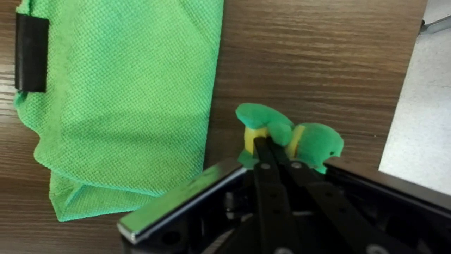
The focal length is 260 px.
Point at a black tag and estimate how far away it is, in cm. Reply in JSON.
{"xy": [32, 25], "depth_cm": 16.5}
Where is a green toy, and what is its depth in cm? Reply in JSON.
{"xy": [312, 142], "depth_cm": 14.8}
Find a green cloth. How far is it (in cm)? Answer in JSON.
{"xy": [118, 116], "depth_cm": 17.1}
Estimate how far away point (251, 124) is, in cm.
16.2
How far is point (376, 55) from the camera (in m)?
0.175
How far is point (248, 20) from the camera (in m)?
0.169
